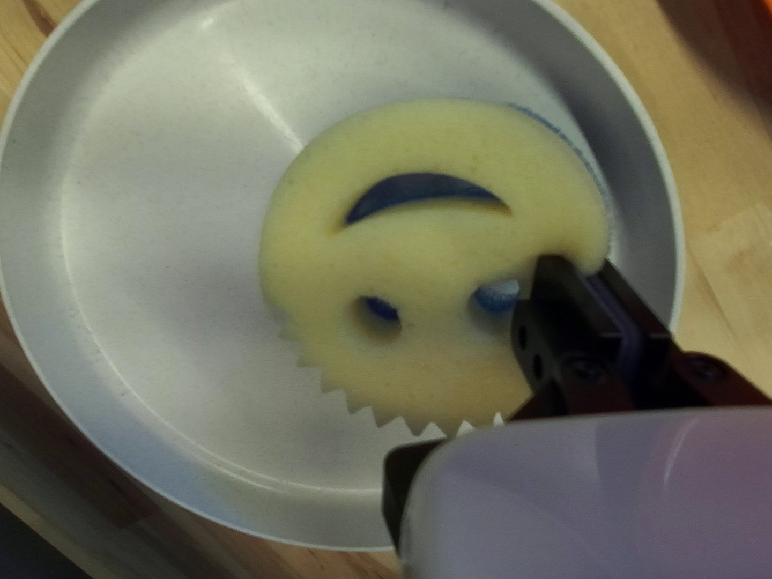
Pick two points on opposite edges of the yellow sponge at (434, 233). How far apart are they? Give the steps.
Physical size: about 9.6 cm
Opposite edges: (346, 393), (506, 105)
Apparent size = sqrt((506 - 346)^2 + (393 - 105)^2) = 329 px
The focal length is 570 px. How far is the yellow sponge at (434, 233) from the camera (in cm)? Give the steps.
Distance = focal length * physical size / apparent size = 570 * 9.6 / 329 = 16.6 cm
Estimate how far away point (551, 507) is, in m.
0.067
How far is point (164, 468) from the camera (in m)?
0.270
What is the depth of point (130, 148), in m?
0.213
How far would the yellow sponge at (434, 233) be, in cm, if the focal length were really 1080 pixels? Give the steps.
Distance = focal length * physical size / apparent size = 1080 * 9.6 / 329 = 31.5 cm
